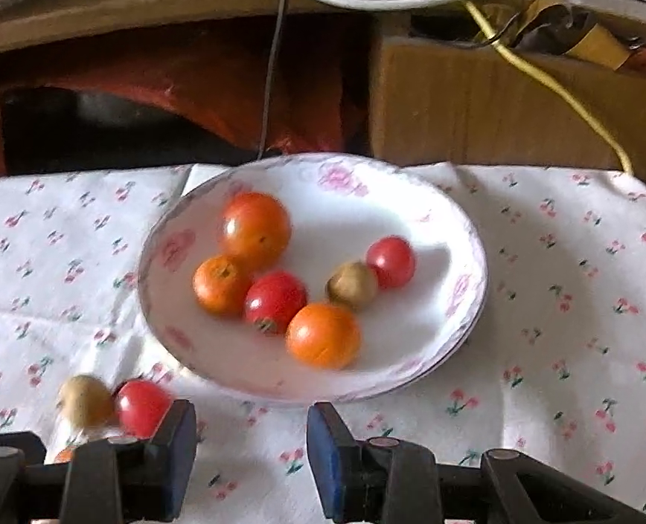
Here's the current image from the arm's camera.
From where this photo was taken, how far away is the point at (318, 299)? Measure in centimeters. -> 30.7 centimeters.
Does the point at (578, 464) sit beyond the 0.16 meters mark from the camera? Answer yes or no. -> Yes.
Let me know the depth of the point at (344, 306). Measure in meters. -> 0.287 meters.
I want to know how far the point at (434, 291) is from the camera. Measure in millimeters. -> 300 millimeters.
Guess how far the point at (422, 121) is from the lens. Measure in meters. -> 0.389 meters.
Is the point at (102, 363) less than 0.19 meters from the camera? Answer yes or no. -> No.
